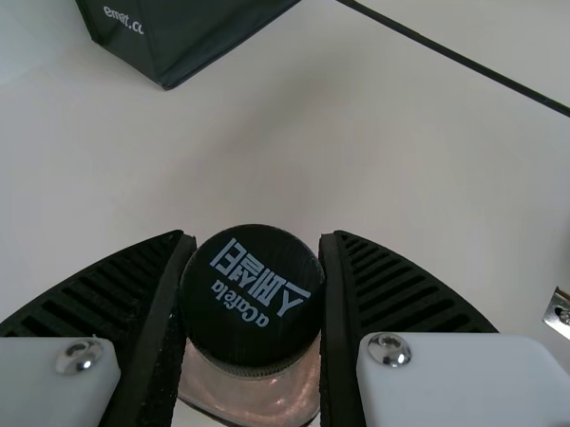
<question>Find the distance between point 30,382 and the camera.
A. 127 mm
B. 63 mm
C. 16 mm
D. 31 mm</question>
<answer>B.</answer>
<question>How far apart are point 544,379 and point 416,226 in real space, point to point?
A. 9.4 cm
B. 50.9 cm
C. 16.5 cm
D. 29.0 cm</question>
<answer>D.</answer>
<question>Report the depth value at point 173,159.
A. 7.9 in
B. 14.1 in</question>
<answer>B.</answer>
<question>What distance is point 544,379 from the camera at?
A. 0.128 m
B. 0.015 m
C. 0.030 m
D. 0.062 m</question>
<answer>D.</answer>
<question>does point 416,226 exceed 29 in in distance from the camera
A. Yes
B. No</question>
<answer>B.</answer>
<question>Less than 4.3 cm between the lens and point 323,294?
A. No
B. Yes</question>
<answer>A.</answer>
